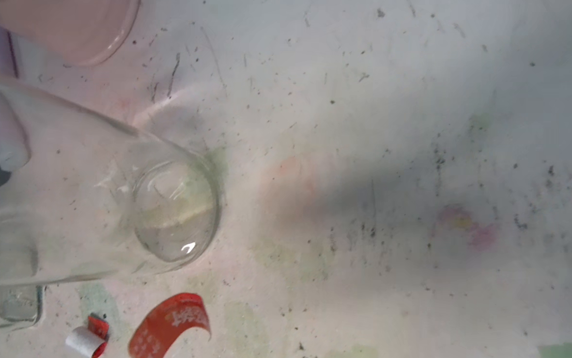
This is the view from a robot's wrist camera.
Let me check the distance from the label near 170,330 to pixel 551,127.
[A] 12 cm
[B] 24 cm
[B]
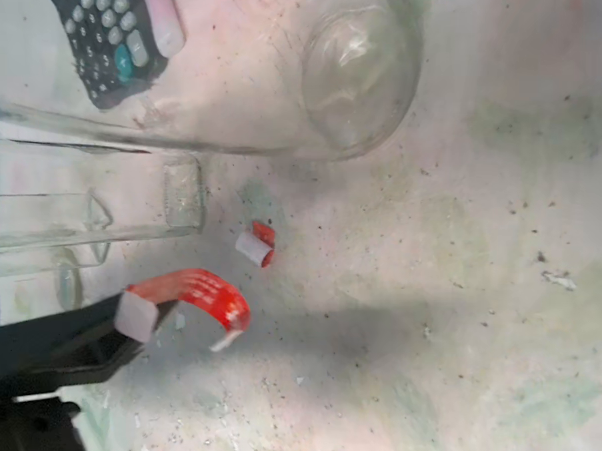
Let me check the distance from the smaller red label scrap near 259,246 to pixel 323,401.
[A] 2 cm
[B] 4 cm
[C] 9 cm
[C]
